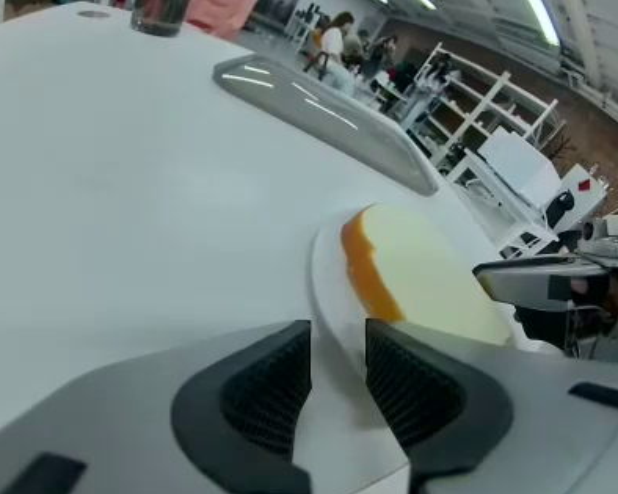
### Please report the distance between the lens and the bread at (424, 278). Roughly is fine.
Approx. 0.14 meters.

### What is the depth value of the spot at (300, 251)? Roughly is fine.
Approx. 0.15 meters.

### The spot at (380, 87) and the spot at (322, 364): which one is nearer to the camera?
The spot at (322, 364).

